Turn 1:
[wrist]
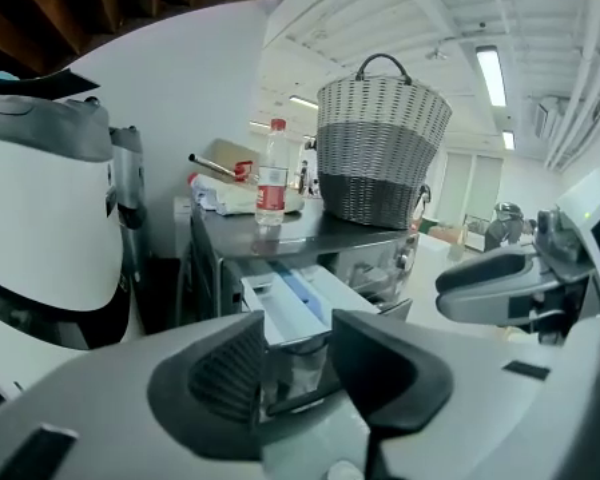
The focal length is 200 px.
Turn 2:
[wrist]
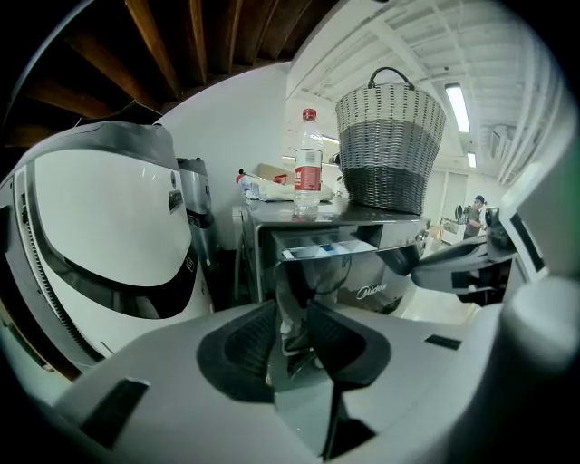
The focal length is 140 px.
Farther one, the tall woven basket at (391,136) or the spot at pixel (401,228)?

Probably the tall woven basket at (391,136).

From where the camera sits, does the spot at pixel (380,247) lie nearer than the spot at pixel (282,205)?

Yes

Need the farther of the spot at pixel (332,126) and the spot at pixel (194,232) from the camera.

That's the spot at pixel (332,126).

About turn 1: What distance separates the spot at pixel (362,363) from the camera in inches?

Maybe 3.3 in.

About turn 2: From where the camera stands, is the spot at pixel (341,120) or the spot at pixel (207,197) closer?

Pretty sure it's the spot at pixel (341,120).

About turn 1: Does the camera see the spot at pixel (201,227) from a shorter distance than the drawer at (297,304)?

No

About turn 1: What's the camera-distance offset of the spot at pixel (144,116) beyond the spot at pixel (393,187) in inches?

20.5 in, approximately.

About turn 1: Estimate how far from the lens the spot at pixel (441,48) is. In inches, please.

Roughly 44.0 in from the viewpoint.

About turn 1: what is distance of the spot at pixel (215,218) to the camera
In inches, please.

The spot at pixel (215,218) sits about 16.6 in away.

